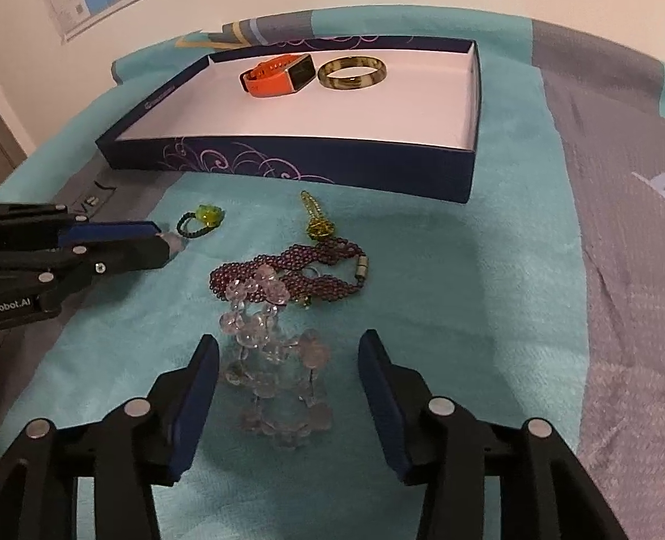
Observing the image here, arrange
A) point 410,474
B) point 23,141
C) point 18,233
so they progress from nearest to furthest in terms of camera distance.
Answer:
1. point 410,474
2. point 18,233
3. point 23,141

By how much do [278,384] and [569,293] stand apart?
0.422 ft

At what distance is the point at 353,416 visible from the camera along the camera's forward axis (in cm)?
11.5

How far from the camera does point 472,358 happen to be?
120mm

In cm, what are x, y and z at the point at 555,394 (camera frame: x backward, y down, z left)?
(-10.3, 4.6, -8.4)

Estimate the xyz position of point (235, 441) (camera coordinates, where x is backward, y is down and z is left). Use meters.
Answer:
(-0.114, 0.064, 0.034)

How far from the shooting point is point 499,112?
0.703 feet

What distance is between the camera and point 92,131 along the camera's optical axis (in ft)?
1.15

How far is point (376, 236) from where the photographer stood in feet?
0.54

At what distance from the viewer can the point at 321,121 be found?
236mm

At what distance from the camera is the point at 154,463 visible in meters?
0.06

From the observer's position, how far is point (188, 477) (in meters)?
0.10

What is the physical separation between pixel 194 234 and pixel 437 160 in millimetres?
135

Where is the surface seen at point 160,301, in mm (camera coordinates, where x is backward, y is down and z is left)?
(-160, 17, 87)

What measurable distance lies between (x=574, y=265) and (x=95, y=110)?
615mm

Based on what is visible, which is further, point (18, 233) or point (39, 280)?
point (18, 233)

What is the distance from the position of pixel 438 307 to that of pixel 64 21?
0.88 m

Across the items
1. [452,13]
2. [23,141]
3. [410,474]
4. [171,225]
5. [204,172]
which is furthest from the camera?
[23,141]

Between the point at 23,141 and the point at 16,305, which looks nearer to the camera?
the point at 16,305

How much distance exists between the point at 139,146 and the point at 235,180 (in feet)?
0.30

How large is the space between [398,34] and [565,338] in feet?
1.15

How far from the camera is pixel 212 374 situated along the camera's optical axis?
107 mm

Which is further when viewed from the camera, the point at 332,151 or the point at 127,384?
the point at 332,151
